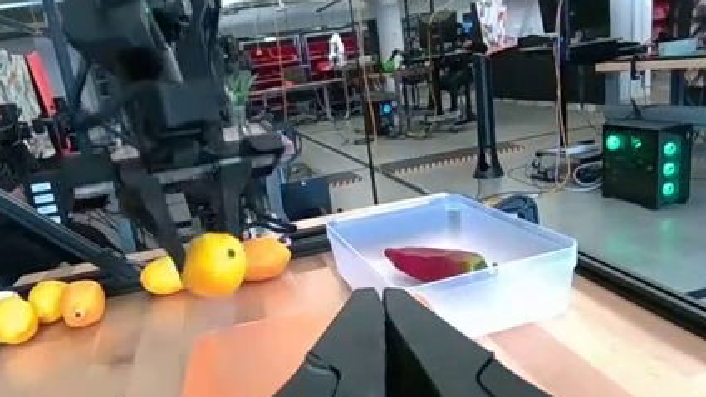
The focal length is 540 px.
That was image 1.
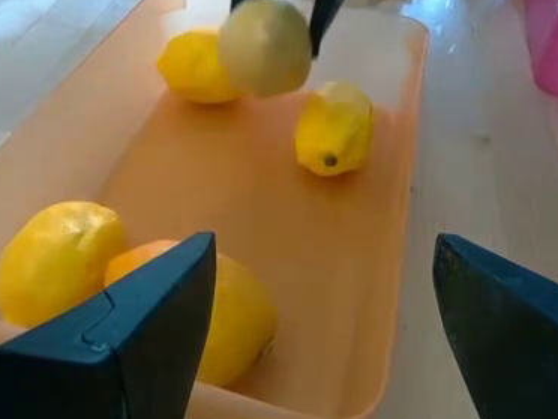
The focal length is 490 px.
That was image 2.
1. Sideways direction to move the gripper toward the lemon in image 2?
left
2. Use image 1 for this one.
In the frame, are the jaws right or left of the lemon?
right
